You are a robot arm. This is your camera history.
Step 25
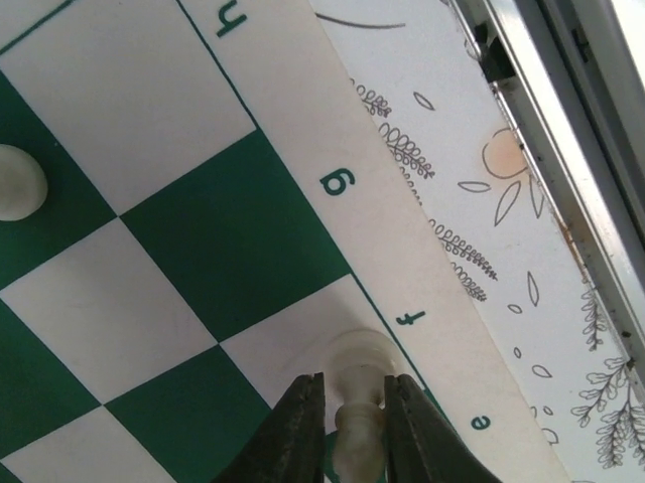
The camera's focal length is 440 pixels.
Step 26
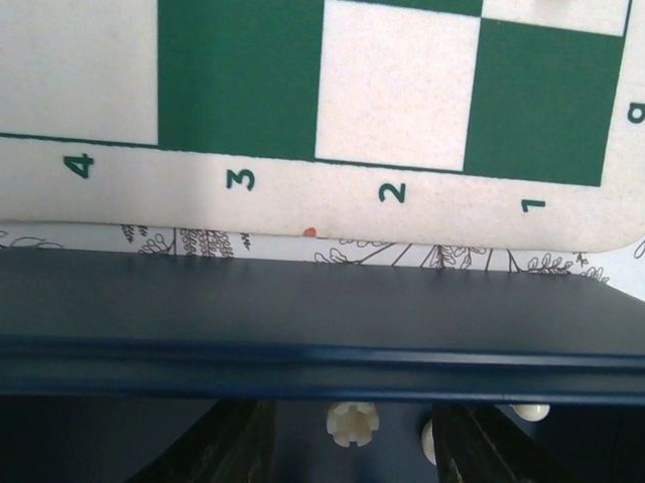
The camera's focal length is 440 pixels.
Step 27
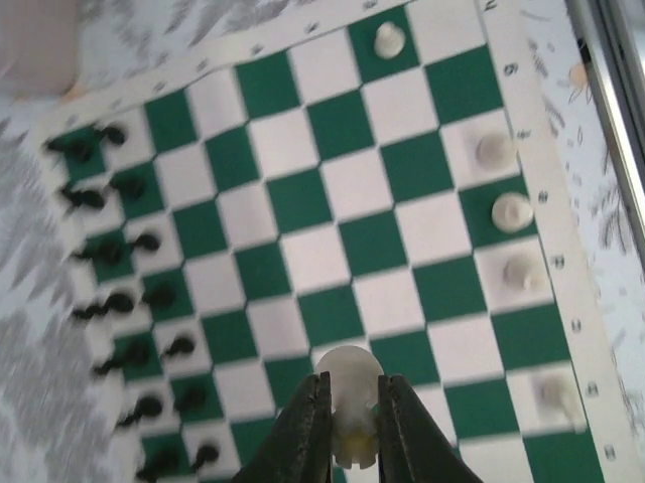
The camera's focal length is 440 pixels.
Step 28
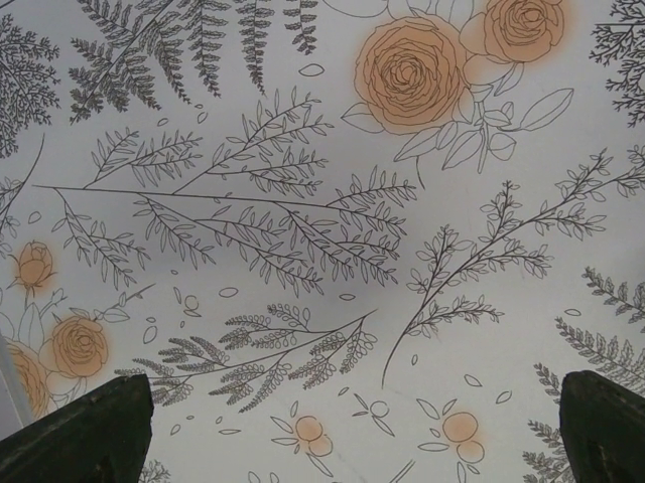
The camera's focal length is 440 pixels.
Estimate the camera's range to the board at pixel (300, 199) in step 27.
27.3 centimetres
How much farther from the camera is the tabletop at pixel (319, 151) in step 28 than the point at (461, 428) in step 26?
9.1 centimetres
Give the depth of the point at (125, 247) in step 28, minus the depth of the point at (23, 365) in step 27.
-16.6 centimetres
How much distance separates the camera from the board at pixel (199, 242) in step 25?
9.8 centimetres
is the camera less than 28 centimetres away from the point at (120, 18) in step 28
yes
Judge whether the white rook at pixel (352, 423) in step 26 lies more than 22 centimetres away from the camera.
no
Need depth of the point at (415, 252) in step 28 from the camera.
15.7 centimetres
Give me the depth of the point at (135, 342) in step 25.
10.8 centimetres
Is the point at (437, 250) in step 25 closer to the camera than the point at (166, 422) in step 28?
yes
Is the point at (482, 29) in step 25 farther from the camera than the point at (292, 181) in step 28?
no
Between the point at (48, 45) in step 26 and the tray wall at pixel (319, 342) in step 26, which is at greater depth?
the point at (48, 45) in step 26
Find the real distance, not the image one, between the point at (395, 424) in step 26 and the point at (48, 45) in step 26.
12.6 centimetres
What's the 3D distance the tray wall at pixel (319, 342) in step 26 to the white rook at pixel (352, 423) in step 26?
3.7 centimetres
